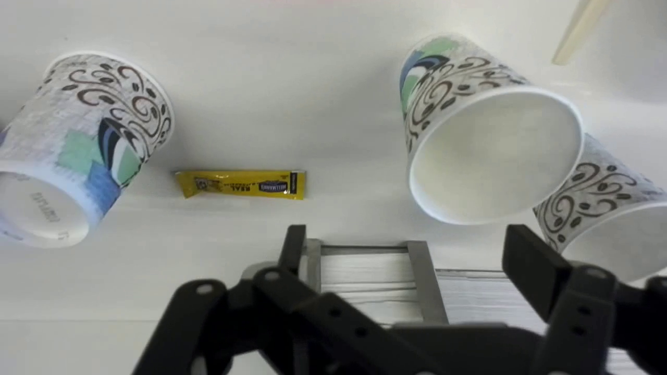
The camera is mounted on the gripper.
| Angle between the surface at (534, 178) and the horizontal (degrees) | 68 |
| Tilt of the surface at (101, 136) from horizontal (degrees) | 83 |
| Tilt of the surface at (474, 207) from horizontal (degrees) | 67 |
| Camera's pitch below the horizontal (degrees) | 49 |
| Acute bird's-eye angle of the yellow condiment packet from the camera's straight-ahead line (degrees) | 85 |
